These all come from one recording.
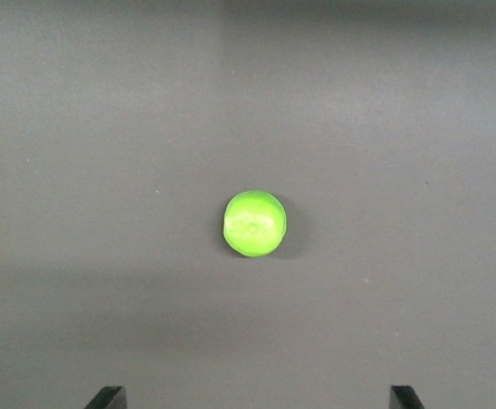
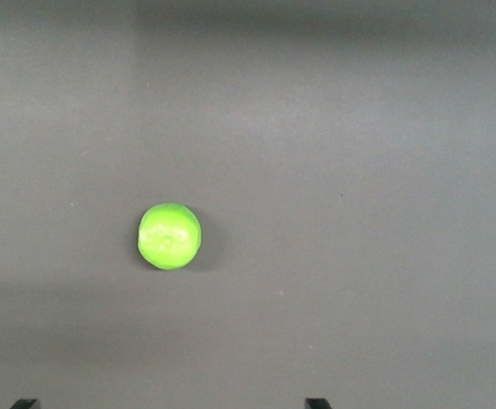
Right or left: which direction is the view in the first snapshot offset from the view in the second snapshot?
left
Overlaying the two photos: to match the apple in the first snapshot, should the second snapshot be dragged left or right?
right
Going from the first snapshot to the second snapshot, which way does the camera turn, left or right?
right
